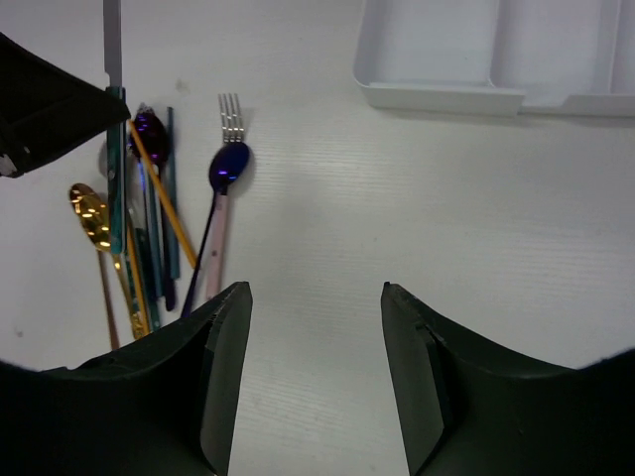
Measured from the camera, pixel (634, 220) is 0.284 metres away.
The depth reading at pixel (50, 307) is 0.454 metres.
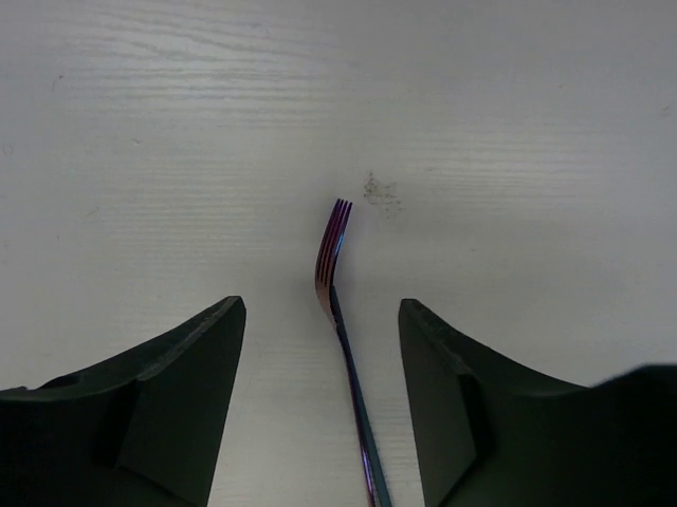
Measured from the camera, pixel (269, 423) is 0.224 metres away.
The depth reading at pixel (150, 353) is 0.092 metres.
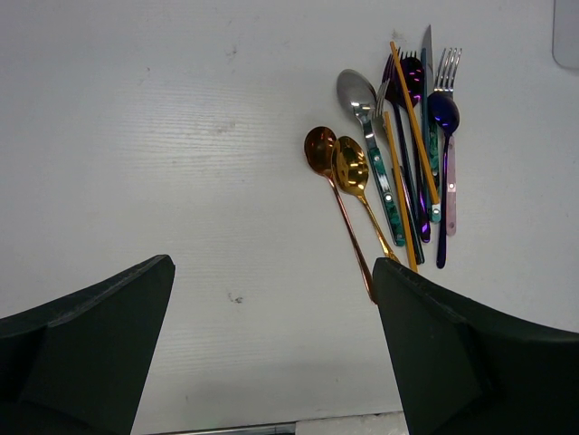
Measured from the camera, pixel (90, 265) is 0.366 metres away.
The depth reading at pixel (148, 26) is 0.379 metres.
